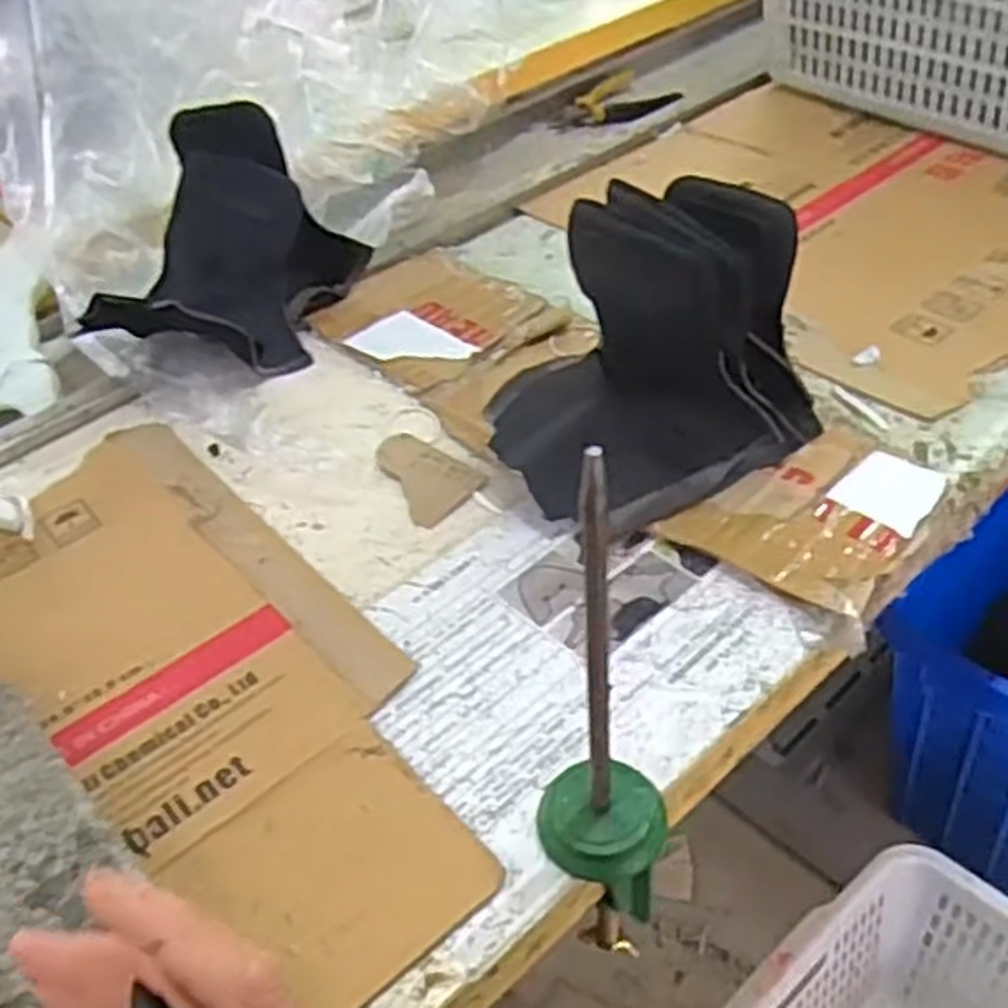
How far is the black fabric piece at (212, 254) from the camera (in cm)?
82.4
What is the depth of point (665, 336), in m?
0.596
